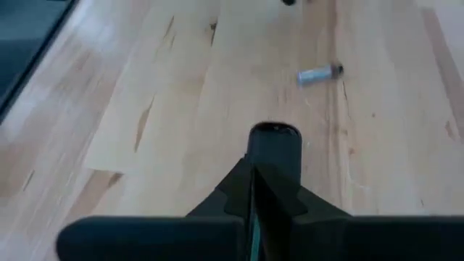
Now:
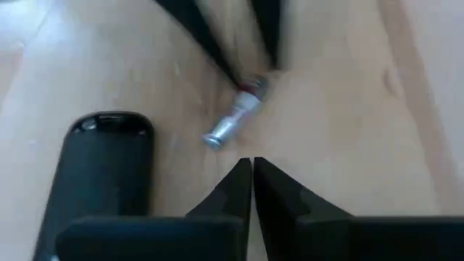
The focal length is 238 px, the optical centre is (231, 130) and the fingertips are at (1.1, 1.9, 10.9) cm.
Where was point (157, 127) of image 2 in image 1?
[301, 134]
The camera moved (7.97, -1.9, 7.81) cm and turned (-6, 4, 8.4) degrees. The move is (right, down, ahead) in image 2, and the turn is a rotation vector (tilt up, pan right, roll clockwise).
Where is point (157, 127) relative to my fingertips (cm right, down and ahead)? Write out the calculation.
Same point in image 1: (301, 134)
Lens distortion: small
With the camera's turn undone = (301, 134) rotated by (6, -4, -8.4) degrees = (282, 100)
Shift in x = 282 - 157 = 125 px
Pixels from centre = 282 - 231 = 51 px
Depth = (focal length * move right - pixels from centre * move ahead) / shift = (238 * 7.97 - 51 * 7.81) / 125 = (1896.86 - 398.31) / 125 = 1498.55 / 125 = 12.0 cm
Right of the camera = (x - centre x) * depth / focal length = (157 - 231) * 12.0 / 238 = -3.7 cm
Down from the camera = (y - centre y) * depth / focal length = (127 - 130) * 12.0 / 238 = -0.2 cm
Offset = (right, down, depth) - fingertips = (-3.7, -0.2, 12.0) - (1.1, 1.9, 10.9) = (-4.8, -2.1, 1.1) cm
Would the fingertips close on that exact spot? no
